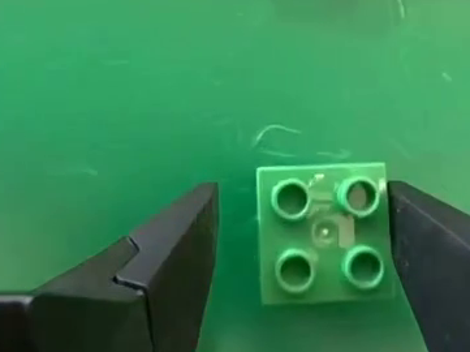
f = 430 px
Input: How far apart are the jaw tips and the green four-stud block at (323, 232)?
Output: 0.3 inches
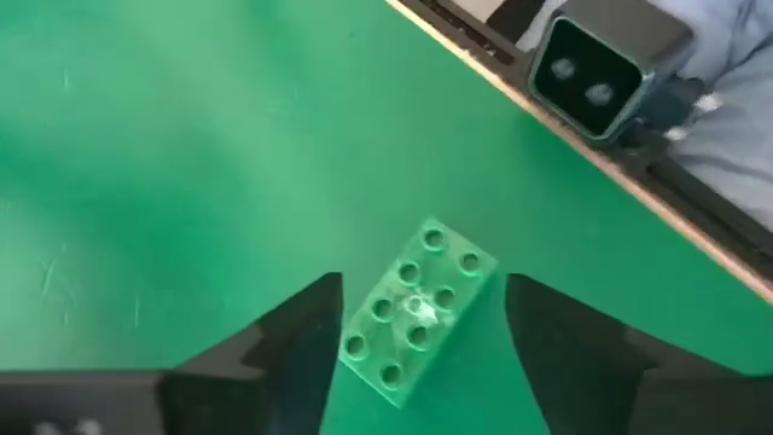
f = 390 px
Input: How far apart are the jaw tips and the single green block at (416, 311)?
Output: 1.2 inches
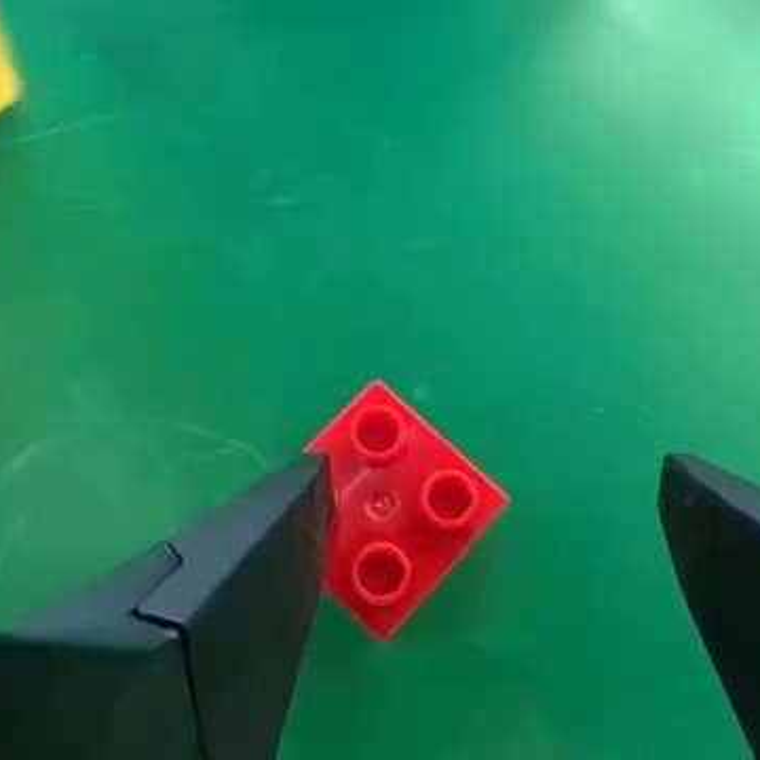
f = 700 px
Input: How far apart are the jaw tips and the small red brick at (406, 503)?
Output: 0.7 inches
